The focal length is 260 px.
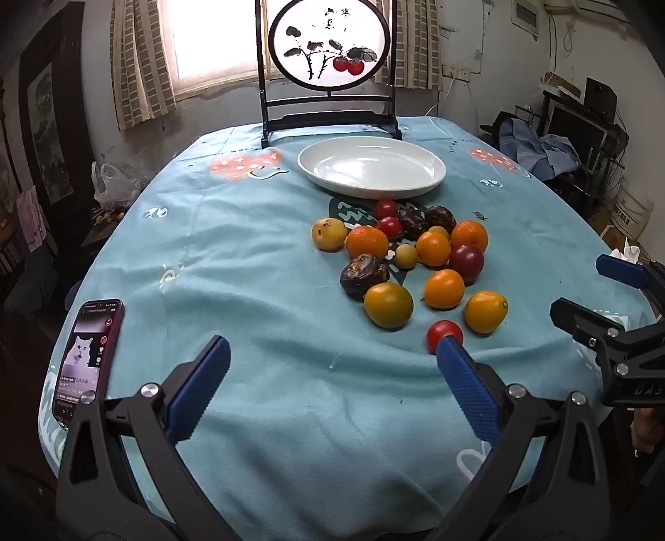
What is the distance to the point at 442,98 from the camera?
1086 mm

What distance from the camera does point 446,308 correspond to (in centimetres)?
21.8

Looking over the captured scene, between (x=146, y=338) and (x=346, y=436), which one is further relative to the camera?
(x=146, y=338)

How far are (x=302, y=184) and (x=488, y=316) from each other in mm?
330

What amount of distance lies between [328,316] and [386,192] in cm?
18.5

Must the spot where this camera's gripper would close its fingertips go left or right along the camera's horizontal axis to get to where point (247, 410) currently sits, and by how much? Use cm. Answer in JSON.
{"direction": "left", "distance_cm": 6.1}

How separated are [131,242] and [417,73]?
123.4 cm

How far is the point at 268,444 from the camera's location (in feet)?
0.436

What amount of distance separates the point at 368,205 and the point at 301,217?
0.098 meters

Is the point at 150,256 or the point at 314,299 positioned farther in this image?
the point at 150,256

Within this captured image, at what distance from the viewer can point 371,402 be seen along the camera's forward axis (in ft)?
0.524

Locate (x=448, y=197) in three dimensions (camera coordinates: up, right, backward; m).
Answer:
(0.108, 0.189, -0.378)

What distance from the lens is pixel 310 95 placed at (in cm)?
106.2

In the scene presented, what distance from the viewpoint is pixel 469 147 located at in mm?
550

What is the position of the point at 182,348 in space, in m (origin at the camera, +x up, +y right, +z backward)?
(-0.077, -0.137, -0.195)

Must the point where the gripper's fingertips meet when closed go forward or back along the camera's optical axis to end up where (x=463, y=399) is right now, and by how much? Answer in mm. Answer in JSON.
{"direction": "back", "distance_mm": 52}

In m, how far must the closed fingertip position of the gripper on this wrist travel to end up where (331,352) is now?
0.064

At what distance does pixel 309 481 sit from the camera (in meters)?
0.115

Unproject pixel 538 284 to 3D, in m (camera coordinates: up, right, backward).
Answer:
(-0.024, 0.248, -0.233)

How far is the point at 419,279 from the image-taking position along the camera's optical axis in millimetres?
252

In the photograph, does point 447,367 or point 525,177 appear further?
point 525,177

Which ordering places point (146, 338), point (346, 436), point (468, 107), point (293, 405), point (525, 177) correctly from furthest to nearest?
point (468, 107) > point (525, 177) > point (146, 338) > point (293, 405) > point (346, 436)

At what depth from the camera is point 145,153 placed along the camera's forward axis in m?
1.040

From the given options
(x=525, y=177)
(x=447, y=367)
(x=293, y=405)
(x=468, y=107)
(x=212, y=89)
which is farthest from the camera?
(x=468, y=107)

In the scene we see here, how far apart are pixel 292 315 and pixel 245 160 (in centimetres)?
39.9

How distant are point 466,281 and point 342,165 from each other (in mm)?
313

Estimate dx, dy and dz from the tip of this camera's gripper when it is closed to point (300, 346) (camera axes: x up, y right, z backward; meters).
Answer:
(-0.030, -0.025, -0.062)
